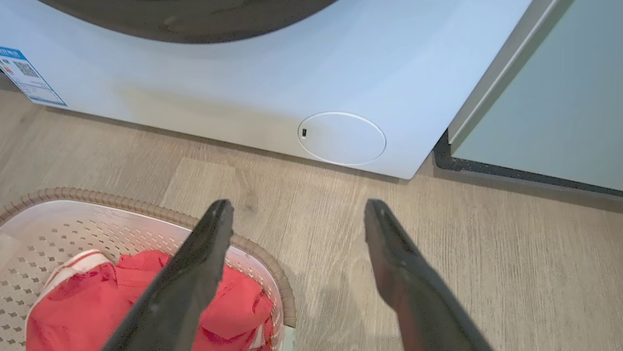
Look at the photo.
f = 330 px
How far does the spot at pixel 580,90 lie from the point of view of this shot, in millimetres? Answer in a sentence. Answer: Along the camera's viewing axis, the spot at pixel 580,90 is 302 mm out.
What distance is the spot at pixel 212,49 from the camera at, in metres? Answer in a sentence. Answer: The spot at pixel 212,49 appears at a camera distance of 0.313 m.
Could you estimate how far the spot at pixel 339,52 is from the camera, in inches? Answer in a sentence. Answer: The spot at pixel 339,52 has a depth from the camera of 11.4 in.
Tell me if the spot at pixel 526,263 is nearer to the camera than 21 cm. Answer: no
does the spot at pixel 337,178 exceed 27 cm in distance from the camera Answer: yes
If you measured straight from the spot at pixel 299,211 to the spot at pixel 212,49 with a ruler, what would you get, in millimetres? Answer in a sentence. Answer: Between the spot at pixel 299,211 and the spot at pixel 212,49, the distance is 251 mm.
